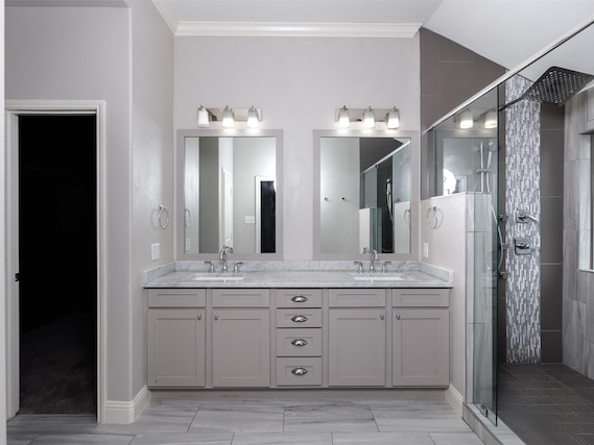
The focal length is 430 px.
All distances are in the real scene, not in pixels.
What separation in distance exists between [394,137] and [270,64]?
3.94 ft

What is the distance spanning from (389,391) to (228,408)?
3.77 feet

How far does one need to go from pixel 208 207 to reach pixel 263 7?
1623mm

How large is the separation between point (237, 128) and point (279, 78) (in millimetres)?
547

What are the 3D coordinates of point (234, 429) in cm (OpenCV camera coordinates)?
(-39, 128, 263)

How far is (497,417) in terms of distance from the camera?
246 centimetres

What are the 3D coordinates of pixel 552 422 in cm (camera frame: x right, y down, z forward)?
(152, 119, 252)

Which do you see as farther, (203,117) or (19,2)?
(203,117)

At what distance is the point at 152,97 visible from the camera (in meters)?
3.03

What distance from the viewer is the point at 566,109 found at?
3.32 meters

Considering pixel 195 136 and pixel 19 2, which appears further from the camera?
pixel 195 136

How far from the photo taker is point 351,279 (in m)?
3.11

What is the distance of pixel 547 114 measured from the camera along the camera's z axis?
3381mm

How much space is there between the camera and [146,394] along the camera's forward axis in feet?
9.67

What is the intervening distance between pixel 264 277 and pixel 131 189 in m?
1.16

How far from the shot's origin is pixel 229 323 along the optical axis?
9.79 feet

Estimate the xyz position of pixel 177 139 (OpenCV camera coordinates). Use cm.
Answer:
(-99, -70, 355)

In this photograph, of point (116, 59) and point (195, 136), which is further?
point (195, 136)

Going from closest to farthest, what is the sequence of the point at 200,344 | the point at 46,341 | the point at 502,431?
the point at 502,431, the point at 200,344, the point at 46,341

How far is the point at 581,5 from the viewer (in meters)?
2.46

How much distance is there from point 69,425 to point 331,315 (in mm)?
1798

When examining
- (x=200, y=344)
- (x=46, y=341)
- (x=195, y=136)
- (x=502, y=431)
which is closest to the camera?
(x=502, y=431)

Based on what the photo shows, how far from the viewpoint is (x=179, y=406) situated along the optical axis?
9.64ft
